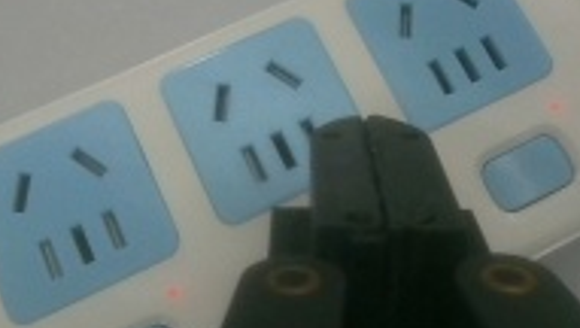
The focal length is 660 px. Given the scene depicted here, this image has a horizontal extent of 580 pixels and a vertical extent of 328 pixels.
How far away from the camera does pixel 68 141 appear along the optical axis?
0.428ft

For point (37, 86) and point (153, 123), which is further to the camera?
point (37, 86)

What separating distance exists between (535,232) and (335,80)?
1.93 inches

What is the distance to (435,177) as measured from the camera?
88 millimetres

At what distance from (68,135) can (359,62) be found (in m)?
0.060

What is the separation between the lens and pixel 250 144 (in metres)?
0.130

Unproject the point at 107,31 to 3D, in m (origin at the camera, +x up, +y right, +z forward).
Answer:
(0.034, -0.046, 0.168)

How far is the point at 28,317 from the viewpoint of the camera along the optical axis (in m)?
0.123

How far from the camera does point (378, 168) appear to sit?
0.296ft

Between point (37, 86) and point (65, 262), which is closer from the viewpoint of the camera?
point (65, 262)

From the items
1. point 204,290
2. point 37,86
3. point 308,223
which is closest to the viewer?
point 308,223

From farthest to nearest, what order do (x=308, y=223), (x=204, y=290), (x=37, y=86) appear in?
1. (x=37, y=86)
2. (x=204, y=290)
3. (x=308, y=223)

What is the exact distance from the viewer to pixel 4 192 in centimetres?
12.8

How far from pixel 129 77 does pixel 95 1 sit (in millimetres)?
47

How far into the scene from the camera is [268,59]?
13.4 centimetres

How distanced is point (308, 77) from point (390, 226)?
6.0 cm

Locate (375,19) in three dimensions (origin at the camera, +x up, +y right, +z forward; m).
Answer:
(0.030, 0.018, 0.136)

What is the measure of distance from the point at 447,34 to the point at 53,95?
3.79 inches

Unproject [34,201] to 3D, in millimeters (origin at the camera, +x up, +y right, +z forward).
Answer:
(-7, -49, 128)

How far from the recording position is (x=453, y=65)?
0.134 metres

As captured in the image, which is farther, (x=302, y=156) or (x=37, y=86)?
(x=37, y=86)

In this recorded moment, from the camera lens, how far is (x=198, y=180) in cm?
12.9
